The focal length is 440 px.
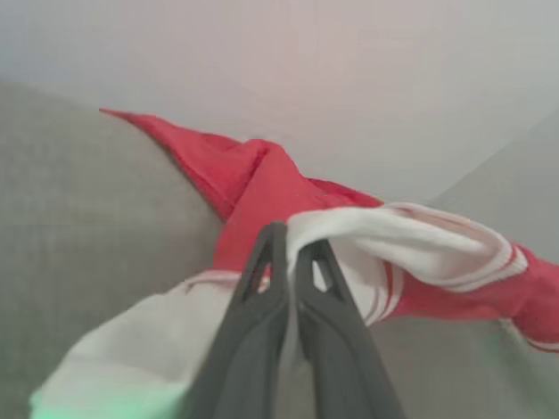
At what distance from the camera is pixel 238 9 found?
1.269 ft

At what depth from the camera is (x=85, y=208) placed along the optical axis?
0.730ft

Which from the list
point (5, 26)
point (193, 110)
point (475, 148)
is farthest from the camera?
point (475, 148)

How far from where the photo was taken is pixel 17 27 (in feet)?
1.163

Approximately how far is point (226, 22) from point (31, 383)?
33.5 centimetres

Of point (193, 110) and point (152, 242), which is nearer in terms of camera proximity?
point (152, 242)

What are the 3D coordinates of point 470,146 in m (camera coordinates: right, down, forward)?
(0.288, -0.095, 0.645)

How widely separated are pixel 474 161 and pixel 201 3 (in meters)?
0.499

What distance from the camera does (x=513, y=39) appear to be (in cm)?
49.9

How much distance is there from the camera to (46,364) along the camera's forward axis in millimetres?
167

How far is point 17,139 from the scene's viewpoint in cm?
22.5

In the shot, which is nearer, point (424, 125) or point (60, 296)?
point (60, 296)

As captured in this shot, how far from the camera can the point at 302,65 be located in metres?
0.455

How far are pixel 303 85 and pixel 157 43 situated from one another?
0.162 m

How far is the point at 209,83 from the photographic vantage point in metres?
0.443

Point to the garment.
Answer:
(264, 184)

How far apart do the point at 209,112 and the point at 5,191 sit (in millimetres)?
293

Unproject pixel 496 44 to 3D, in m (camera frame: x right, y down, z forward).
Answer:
(0.261, -0.199, 0.499)
